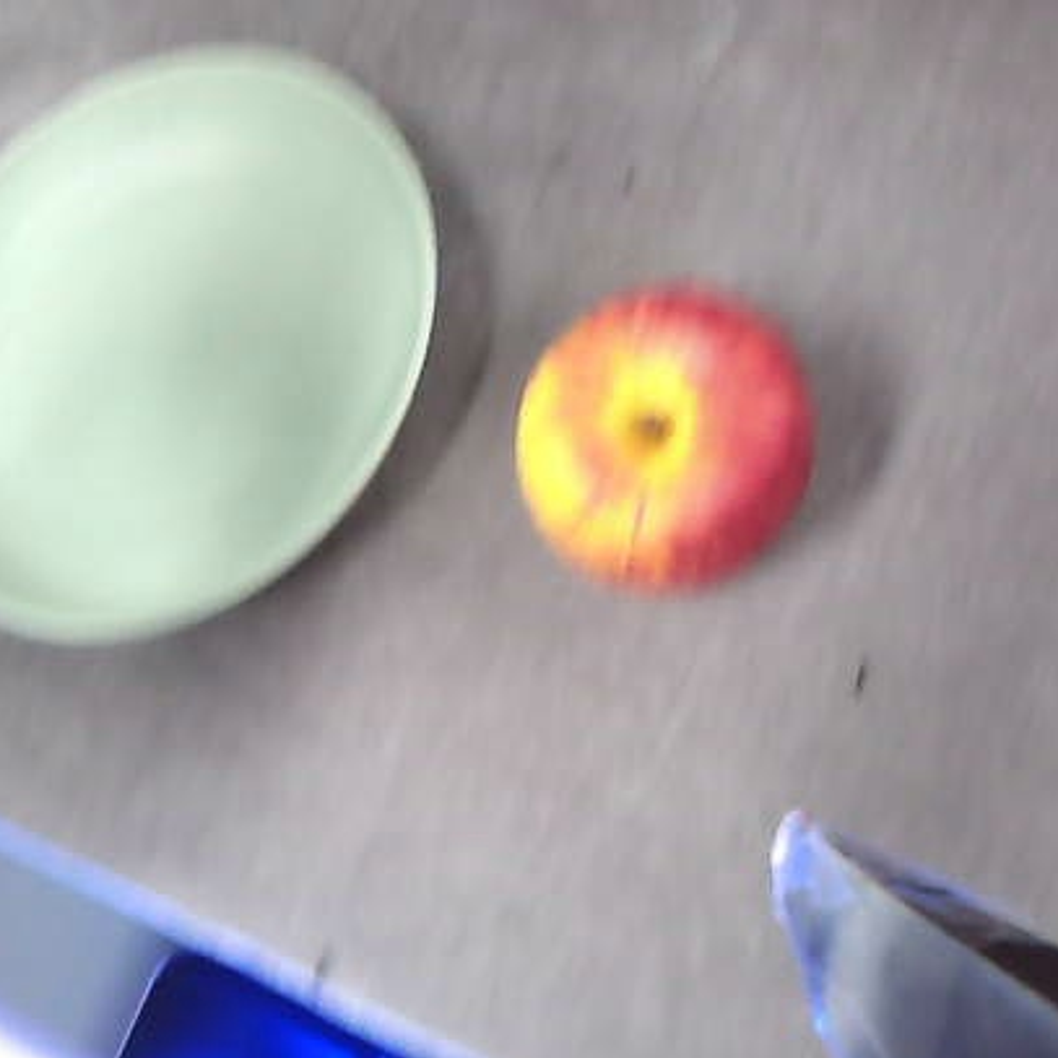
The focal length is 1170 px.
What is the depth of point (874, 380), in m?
0.319
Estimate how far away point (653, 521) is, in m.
0.269
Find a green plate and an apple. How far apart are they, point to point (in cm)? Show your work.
Green plate: pixel (159, 349), depth ≈ 40.6 cm
Apple: pixel (666, 422), depth ≈ 27.3 cm
Gap in the image plane ≈ 15.1 cm
Depth gap = 40.6 − 27.3 = 13.3 cm
Distance = √(gap in the image plane² + depth gap²) = √(15.1² + 13.3²) = 20.1 cm
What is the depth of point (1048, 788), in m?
0.279
